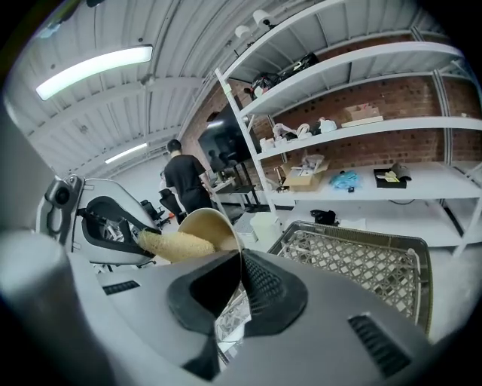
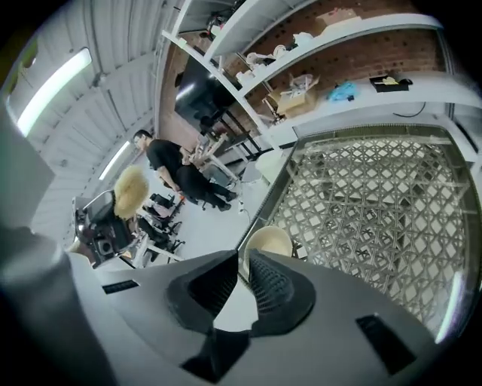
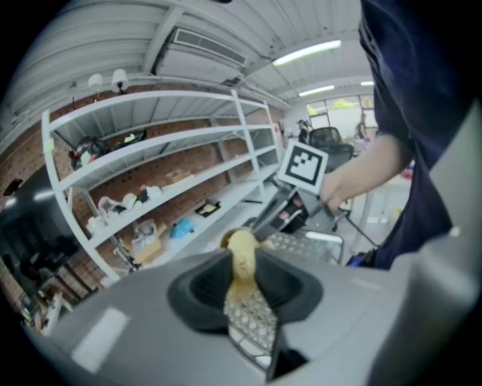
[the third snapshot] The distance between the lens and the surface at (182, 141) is 104.5 cm.
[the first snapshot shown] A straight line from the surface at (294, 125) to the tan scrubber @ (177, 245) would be 149.4 cm long.
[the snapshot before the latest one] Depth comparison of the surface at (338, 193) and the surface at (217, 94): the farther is the surface at (217, 94).
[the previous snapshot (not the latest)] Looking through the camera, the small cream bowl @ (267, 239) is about 26.4 cm away.
